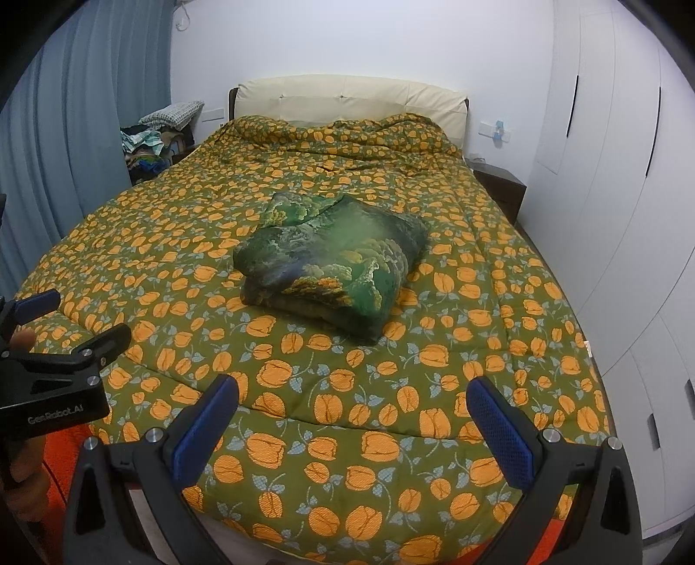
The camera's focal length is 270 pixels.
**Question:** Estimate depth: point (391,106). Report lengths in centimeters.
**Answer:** 133.0 cm

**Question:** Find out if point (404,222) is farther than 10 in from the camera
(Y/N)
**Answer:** Y

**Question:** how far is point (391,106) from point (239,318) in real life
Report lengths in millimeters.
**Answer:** 1586 mm

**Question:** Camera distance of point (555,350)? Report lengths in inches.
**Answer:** 14.6 in

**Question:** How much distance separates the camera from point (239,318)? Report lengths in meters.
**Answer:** 0.413 m

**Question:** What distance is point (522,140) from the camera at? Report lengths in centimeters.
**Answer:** 142.5 cm

